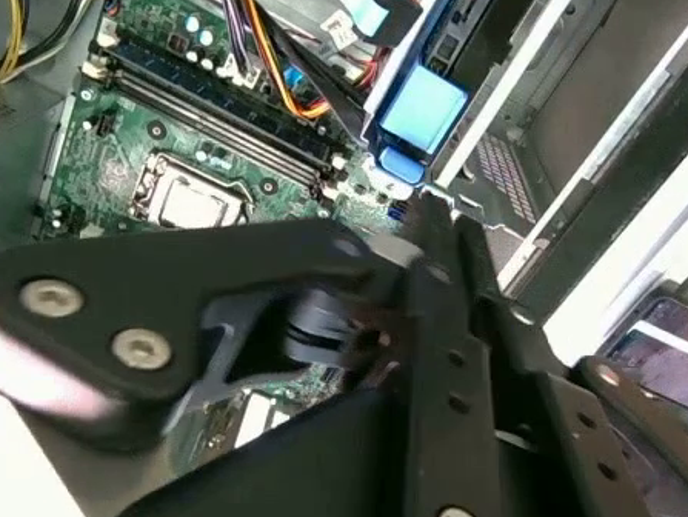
more remote of pixel (x=263, y=170) and pixel (x=453, y=322)	pixel (x=263, y=170)
pixel (x=544, y=282) distance to camera	23.3 centimetres
which nearer pixel (x=331, y=439) or pixel (x=208, y=434)	pixel (x=331, y=439)
pixel (x=150, y=199) camera distance	40.7 centimetres
estimated depth of pixel (x=120, y=142)	39.4 centimetres
